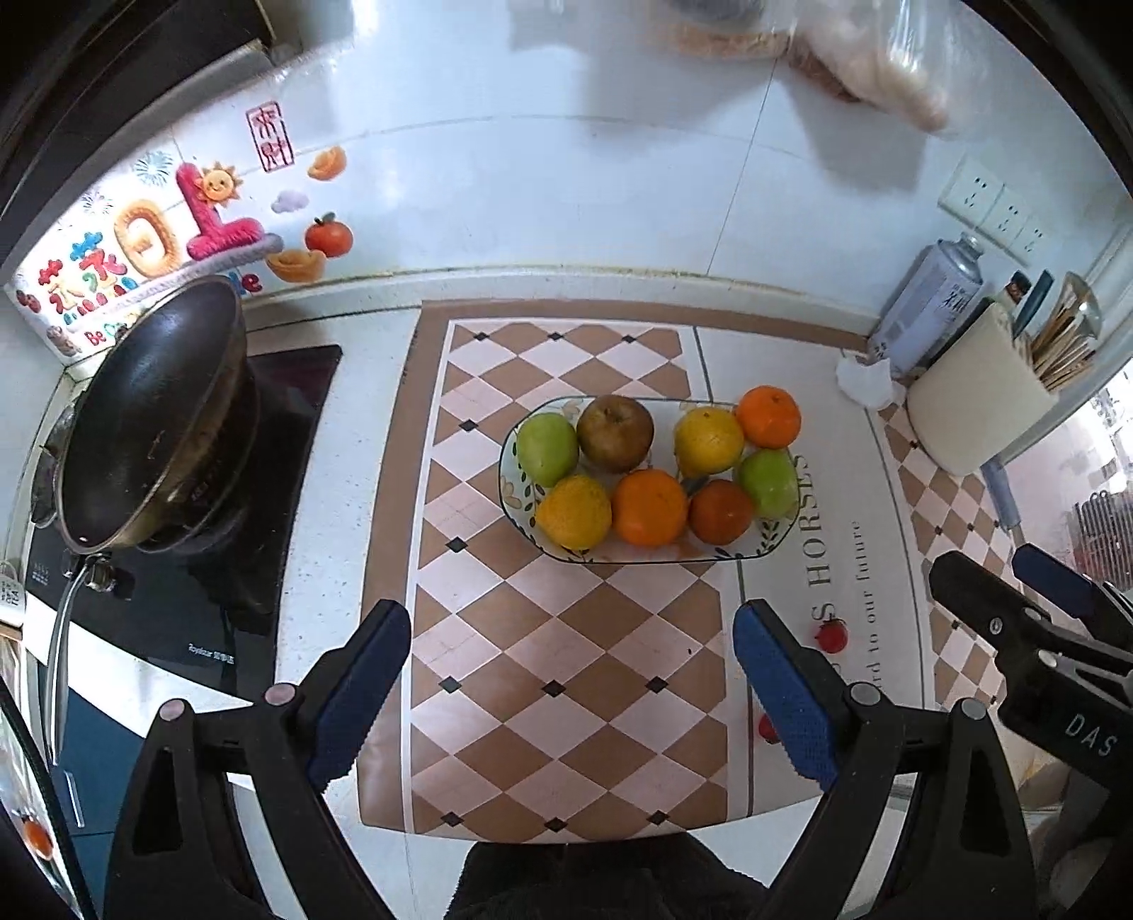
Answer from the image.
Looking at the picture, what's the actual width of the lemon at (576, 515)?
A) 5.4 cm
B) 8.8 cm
A)
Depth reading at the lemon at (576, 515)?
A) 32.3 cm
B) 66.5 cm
A)
